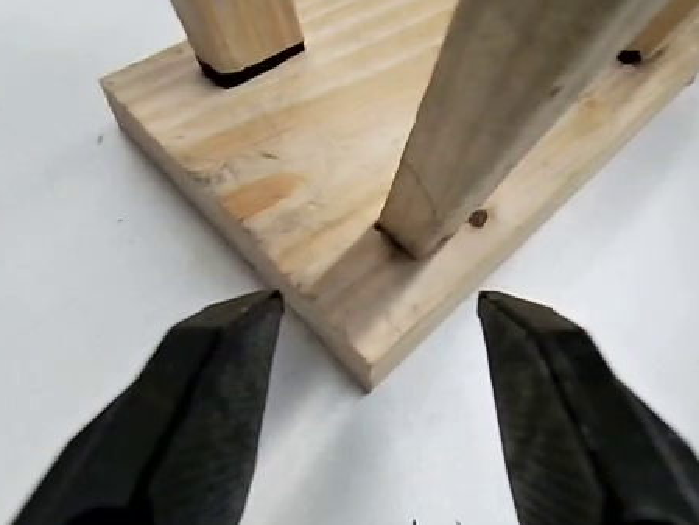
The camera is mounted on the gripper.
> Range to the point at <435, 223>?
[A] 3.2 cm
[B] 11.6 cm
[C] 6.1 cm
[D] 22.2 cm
[B]
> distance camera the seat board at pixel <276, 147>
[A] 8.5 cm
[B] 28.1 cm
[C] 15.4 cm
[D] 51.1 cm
[C]
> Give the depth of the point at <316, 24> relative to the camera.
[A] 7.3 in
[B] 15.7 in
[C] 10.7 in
[A]
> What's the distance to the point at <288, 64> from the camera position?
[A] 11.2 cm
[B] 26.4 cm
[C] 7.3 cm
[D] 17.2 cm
[D]
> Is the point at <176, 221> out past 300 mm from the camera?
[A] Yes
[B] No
[B]
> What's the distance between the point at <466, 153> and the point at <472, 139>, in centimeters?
0.5 cm
